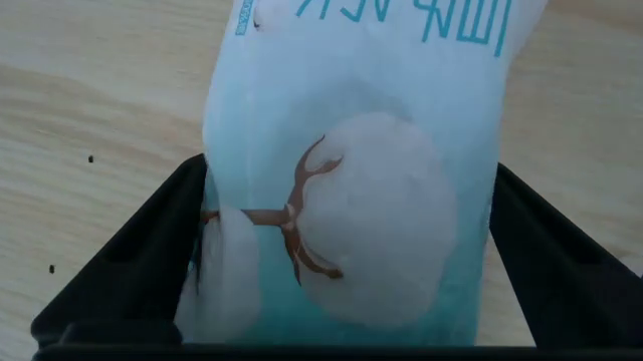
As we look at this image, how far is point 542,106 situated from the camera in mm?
166

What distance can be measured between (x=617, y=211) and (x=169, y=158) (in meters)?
0.231

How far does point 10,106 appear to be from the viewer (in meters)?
0.191

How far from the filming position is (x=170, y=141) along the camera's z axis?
18.1cm

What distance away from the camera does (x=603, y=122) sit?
0.538 feet

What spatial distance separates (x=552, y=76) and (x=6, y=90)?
1.003ft

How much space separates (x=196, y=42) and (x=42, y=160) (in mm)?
111

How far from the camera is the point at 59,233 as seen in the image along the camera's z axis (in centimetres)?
17.7

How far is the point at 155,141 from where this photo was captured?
18.2cm

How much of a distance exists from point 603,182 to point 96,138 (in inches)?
10.63

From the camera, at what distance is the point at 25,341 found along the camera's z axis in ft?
0.557

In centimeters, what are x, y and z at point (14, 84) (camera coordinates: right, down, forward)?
(-18.3, -5.8, 19.3)

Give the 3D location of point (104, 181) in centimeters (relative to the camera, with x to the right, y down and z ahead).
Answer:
(-12.0, 0.0, 18.0)

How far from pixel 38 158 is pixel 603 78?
306 mm

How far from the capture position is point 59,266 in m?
0.175

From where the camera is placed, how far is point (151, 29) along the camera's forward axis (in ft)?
0.621

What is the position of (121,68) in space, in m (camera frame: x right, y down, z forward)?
(-0.117, -0.066, 0.190)
